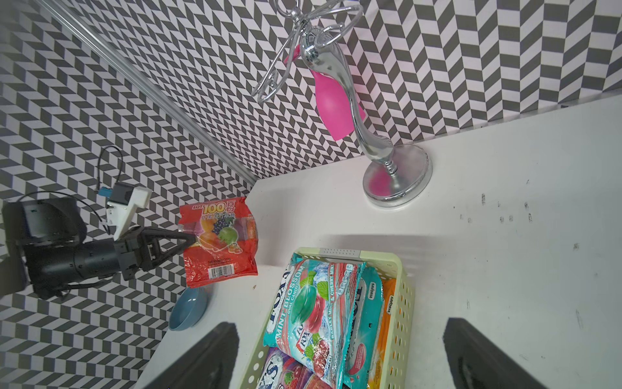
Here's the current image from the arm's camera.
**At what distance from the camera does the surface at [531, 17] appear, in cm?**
28.2 centimeters

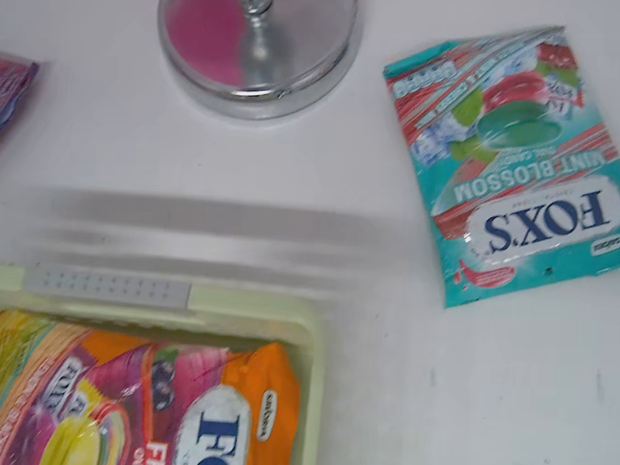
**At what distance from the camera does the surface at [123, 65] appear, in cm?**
34.7 centimeters

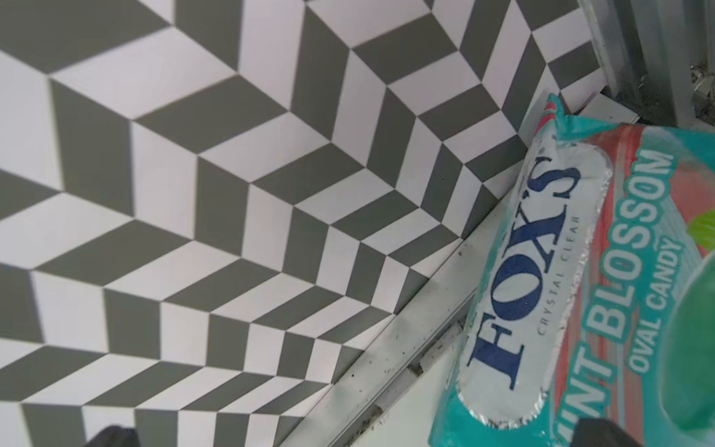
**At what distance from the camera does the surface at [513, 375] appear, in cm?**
16.0 centimeters

